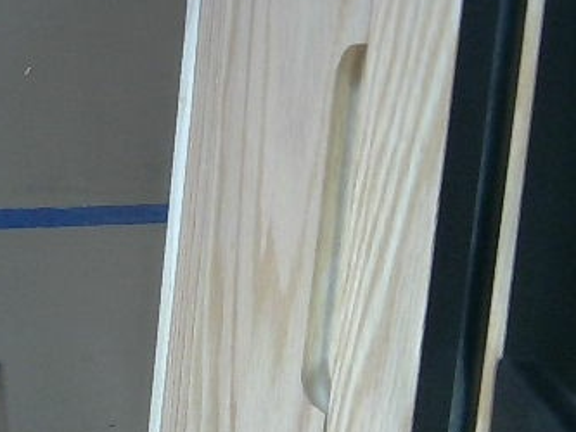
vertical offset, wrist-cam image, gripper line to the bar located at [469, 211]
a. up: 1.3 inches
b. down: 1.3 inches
a
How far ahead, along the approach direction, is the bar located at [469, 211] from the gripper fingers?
0.5 inches
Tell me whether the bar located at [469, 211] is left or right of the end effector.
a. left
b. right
b
